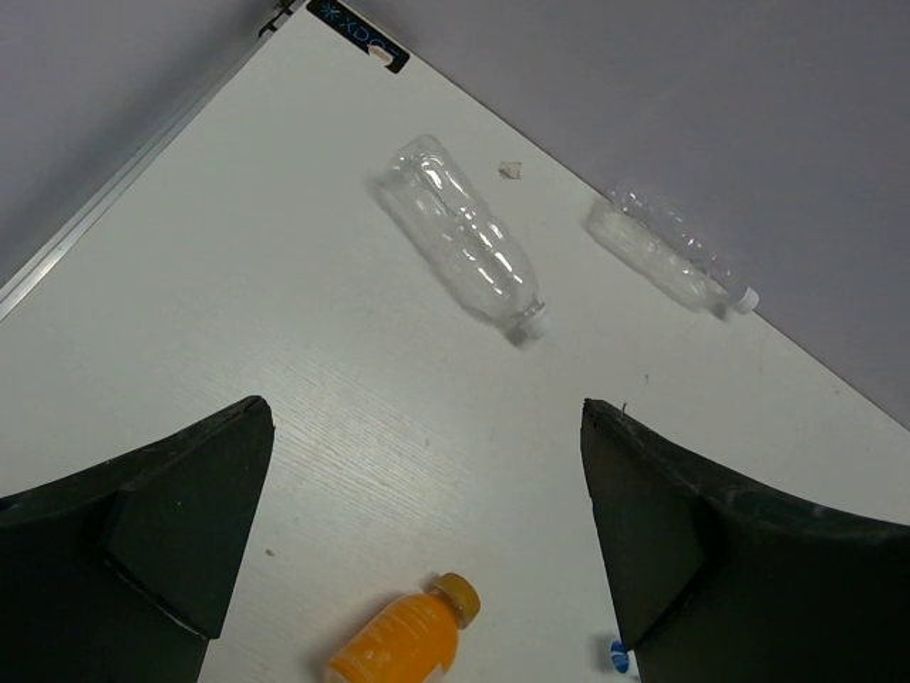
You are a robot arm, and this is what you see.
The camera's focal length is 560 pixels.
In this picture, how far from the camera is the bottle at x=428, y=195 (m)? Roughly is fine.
0.55 m.
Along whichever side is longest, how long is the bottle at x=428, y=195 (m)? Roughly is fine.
Roughly 0.23 m at its longest.
